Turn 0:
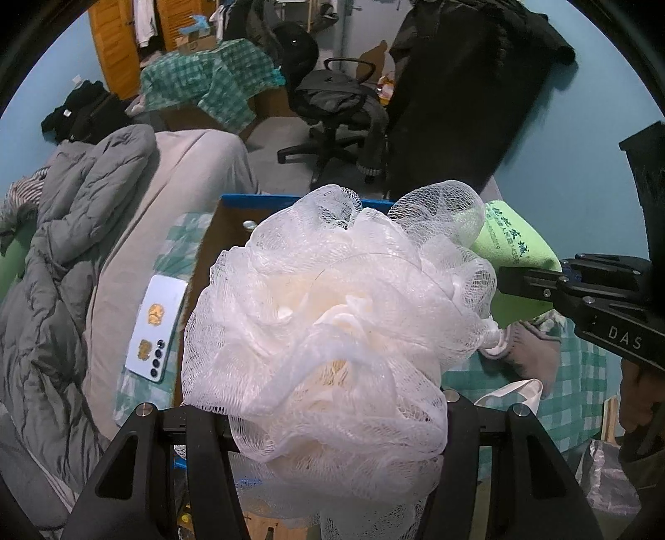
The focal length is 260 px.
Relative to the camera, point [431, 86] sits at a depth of 64 centimetres.
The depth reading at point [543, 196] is 60 centimetres.
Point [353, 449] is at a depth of 6 centimetres.
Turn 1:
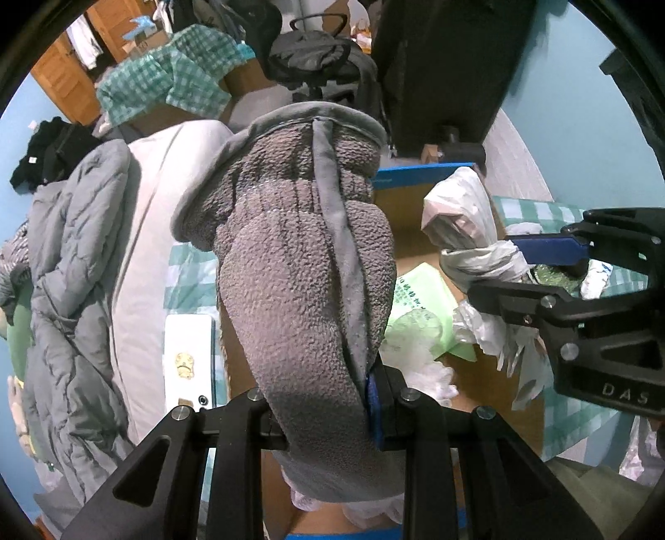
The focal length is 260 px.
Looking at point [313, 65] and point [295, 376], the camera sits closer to point [295, 376].
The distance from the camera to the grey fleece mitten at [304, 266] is 7 centimetres.
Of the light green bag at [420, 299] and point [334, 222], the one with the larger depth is the light green bag at [420, 299].
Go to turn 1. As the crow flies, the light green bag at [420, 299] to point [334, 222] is 19 centimetres.
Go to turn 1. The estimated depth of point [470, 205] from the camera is 9 centimetres.
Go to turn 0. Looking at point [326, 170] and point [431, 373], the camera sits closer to point [431, 373].
